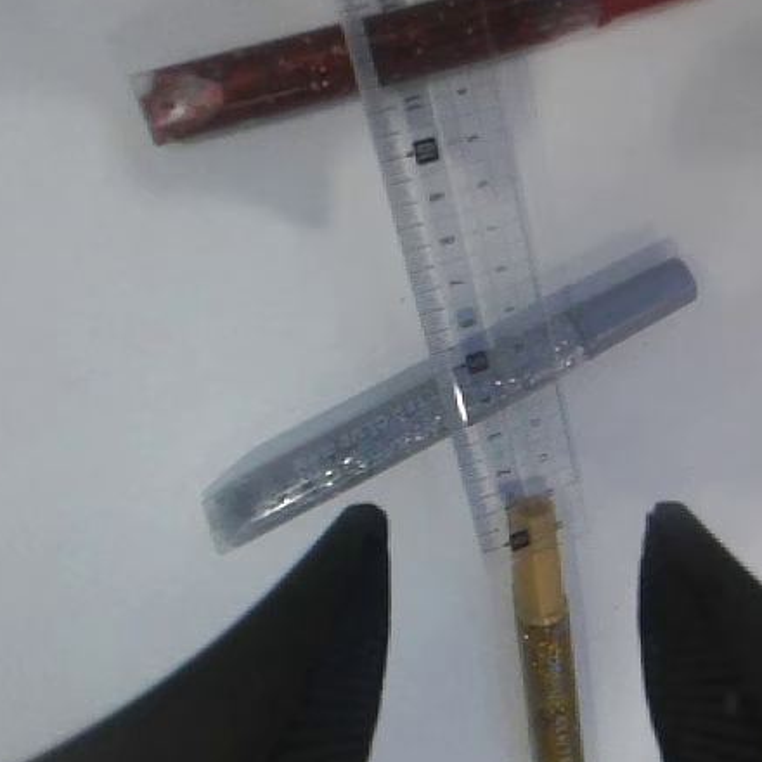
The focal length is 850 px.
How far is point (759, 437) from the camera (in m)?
0.247
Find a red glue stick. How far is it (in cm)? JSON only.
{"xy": [432, 47], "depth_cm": 18.0}
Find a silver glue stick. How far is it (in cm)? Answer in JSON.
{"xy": [449, 402], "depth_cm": 20.6}
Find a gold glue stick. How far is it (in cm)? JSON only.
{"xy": [544, 646], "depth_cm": 23.2}
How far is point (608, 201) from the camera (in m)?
0.212
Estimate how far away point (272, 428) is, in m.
0.203
